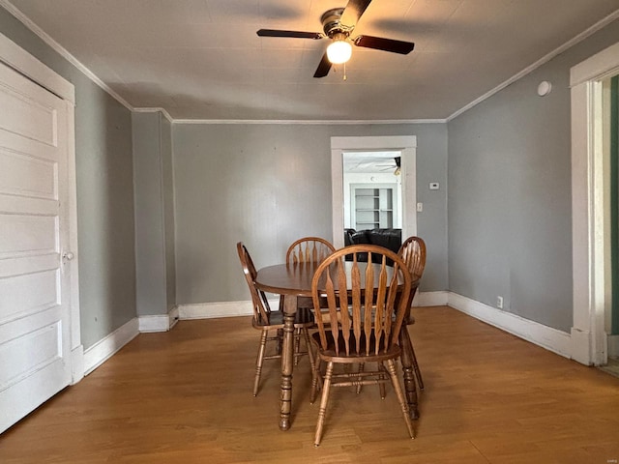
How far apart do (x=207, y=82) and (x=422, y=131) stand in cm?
249

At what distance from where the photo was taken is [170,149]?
389cm

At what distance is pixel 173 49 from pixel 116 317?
2180 mm

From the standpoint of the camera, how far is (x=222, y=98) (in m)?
3.31

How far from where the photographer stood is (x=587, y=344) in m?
2.40

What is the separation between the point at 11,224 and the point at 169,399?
1.27 metres

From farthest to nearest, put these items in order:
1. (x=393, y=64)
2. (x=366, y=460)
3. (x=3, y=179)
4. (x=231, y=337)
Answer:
(x=231, y=337) > (x=393, y=64) > (x=3, y=179) > (x=366, y=460)

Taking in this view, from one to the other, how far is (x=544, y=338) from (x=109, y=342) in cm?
342

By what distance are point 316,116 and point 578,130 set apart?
2369 mm

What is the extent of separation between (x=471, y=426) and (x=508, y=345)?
4.52 ft

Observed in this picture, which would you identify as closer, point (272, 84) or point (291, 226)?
point (272, 84)

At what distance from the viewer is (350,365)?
2504 mm

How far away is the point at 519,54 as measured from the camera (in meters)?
2.60

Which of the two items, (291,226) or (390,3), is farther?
(291,226)

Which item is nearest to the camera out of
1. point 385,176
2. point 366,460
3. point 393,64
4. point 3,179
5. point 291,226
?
point 366,460

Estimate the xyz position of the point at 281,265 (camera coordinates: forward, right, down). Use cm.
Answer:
(275, -21, 26)

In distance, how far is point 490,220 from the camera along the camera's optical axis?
344cm

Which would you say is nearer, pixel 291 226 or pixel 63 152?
pixel 63 152

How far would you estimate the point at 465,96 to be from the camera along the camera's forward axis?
343cm

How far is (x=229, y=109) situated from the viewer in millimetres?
3633

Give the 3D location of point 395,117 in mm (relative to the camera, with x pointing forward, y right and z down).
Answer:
(4020, 961, -1287)

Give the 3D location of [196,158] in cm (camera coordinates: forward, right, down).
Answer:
(395, -124, -82)

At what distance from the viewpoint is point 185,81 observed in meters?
2.93
